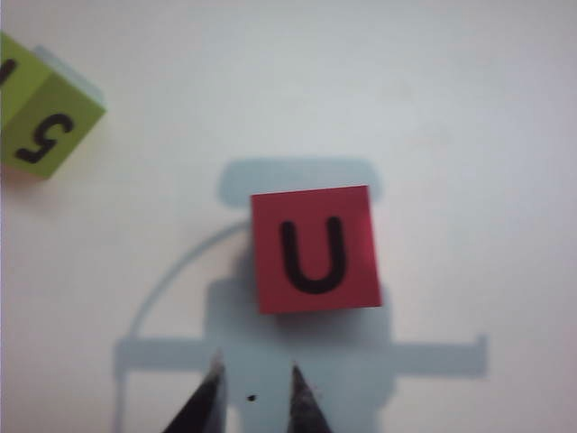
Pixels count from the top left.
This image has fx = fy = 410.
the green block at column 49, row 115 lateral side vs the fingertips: left
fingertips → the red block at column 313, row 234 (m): 0.083
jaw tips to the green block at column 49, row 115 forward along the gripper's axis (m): 0.133
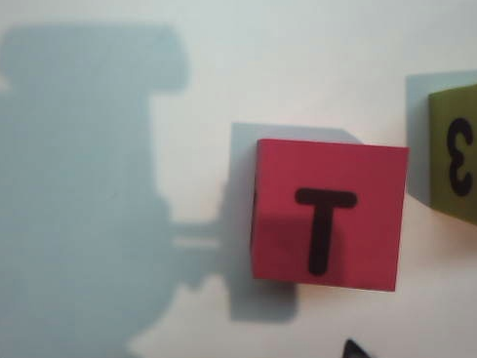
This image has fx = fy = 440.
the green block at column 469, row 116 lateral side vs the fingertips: right
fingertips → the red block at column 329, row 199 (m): 0.082
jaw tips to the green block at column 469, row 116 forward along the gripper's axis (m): 0.087
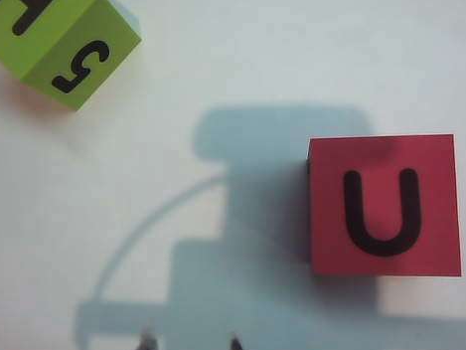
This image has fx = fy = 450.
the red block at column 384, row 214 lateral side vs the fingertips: right
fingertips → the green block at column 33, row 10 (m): 0.163
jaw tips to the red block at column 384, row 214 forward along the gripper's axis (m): 0.071
